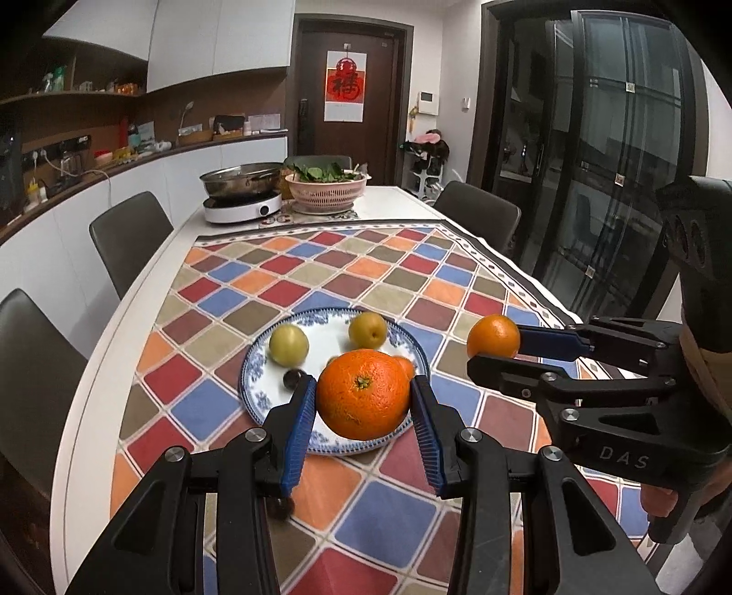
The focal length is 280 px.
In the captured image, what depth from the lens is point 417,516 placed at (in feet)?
0.64

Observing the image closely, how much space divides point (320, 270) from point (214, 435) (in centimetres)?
35.5

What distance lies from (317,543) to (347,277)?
420mm

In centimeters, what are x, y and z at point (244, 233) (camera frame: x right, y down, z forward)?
(-31.1, -20.4, 67.1)

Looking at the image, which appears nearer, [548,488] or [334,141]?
[548,488]

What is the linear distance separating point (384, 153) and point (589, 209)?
1.78 meters

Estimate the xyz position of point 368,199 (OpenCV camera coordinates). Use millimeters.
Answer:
(19, -407, 972)

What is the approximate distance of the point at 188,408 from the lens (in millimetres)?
262

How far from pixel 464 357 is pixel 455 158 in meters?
2.03

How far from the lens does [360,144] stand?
2.12 meters

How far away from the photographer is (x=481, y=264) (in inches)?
23.45

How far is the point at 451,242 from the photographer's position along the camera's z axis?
674mm

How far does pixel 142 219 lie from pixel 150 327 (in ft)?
1.96

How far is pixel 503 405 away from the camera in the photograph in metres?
0.29

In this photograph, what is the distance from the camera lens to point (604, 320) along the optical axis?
13.4 centimetres

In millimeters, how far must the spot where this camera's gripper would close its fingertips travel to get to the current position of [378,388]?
30

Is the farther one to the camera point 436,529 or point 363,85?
point 363,85

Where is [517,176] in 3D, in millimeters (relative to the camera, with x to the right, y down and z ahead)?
(1283, -1121, 1890)

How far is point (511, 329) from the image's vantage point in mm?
141

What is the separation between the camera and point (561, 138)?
103.2cm

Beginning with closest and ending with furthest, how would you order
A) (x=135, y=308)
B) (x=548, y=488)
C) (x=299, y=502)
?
1. (x=548, y=488)
2. (x=299, y=502)
3. (x=135, y=308)

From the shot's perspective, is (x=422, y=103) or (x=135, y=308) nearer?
(x=135, y=308)

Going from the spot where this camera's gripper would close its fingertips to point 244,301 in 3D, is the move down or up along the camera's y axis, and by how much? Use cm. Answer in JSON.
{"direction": "up", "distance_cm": 5.1}

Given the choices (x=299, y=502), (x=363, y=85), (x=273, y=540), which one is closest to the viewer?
(x=273, y=540)

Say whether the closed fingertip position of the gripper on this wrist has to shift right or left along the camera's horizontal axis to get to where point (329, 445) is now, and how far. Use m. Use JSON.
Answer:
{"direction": "left", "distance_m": 0.031}

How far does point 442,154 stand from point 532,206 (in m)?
0.87

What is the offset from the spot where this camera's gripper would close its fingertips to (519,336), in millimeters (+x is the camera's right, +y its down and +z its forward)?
(91, -20, 14)
